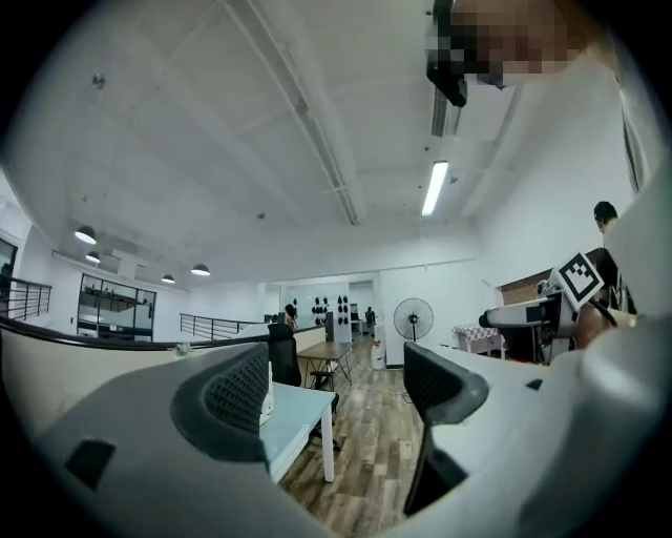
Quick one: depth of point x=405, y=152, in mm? around 2060 millimeters
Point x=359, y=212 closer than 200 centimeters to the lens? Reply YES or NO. NO
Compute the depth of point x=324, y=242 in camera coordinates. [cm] around 399.7 centimeters
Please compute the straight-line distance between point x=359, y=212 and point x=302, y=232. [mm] around 1640 millimeters
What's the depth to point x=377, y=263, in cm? around 356.7 centimeters
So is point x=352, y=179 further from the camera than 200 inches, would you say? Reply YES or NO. NO
